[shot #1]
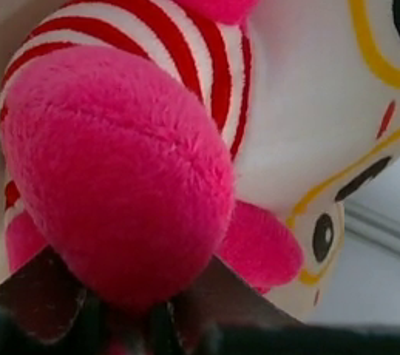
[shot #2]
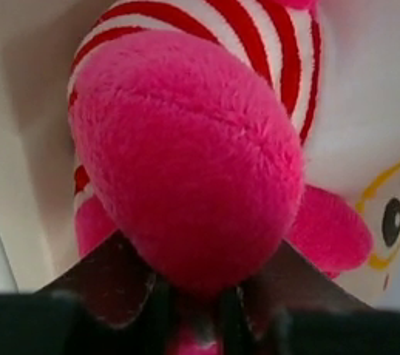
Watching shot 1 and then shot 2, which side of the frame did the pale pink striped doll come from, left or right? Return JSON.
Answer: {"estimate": "left"}
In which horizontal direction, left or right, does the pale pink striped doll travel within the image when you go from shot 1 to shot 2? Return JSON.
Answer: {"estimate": "right"}
